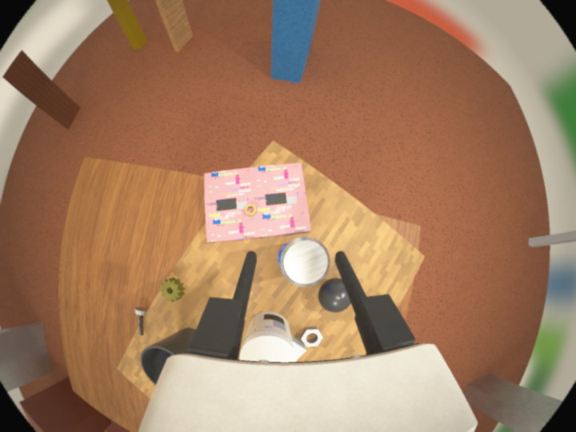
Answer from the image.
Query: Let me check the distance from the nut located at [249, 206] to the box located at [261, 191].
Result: about 33 millimetres
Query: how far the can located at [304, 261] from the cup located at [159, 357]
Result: about 280 millimetres
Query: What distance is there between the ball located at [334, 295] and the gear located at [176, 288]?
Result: about 251 millimetres
